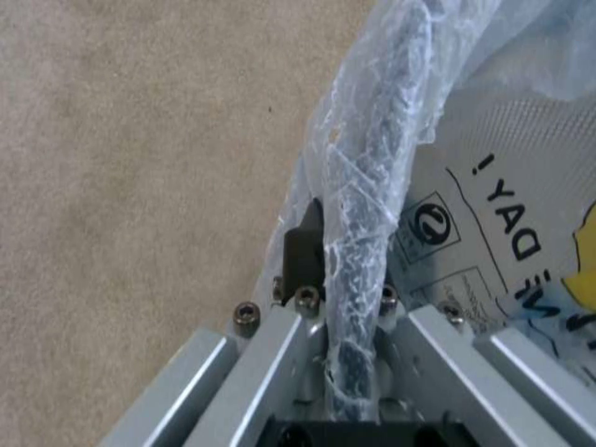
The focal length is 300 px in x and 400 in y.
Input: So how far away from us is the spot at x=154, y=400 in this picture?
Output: 7.1 centimeters.
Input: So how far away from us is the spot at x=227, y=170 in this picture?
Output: 43.2 centimeters.
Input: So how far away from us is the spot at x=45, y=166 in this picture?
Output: 42.1 centimeters.
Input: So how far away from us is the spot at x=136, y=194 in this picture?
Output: 41.1 centimeters.
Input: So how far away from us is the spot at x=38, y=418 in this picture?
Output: 40.4 centimeters.
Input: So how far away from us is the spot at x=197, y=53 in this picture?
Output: 44.4 centimeters.
